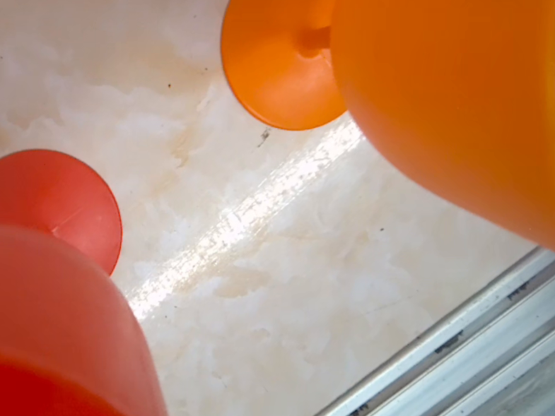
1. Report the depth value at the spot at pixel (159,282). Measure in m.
About 0.228 metres.
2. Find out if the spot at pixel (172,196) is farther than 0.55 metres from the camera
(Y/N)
N
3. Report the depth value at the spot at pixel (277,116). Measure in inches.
It's 8.9 inches away.
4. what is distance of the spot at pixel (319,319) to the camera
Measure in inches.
10.4 inches from the camera.
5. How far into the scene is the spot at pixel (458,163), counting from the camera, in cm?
Maybe 8.9 centimetres.
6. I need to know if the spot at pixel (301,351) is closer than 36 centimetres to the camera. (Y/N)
Y
